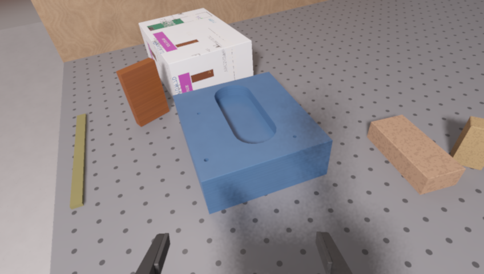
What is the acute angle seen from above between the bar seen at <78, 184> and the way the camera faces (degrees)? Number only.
18

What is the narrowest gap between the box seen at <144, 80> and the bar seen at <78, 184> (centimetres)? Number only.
8

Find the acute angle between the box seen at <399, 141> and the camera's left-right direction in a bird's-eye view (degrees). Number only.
75

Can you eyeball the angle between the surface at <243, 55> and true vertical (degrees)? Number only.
0

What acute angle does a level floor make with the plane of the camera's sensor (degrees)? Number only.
49

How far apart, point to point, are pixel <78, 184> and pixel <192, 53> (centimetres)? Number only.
24

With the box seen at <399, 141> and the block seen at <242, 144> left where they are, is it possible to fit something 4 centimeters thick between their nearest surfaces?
yep

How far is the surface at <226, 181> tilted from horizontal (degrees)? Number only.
90

